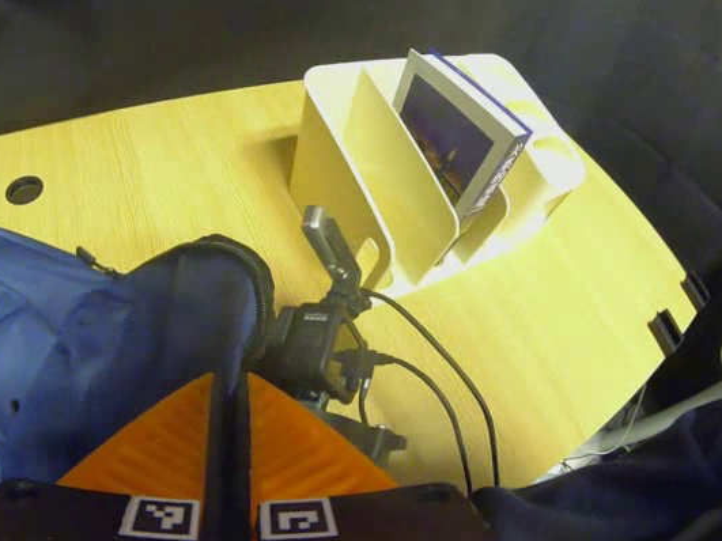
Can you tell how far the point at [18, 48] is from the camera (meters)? 0.344 meters
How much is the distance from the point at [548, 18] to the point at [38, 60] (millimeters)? 1027 millimeters
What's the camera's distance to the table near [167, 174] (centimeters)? 53.7 centimeters
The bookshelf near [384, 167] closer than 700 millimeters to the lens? yes
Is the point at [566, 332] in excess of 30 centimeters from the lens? yes
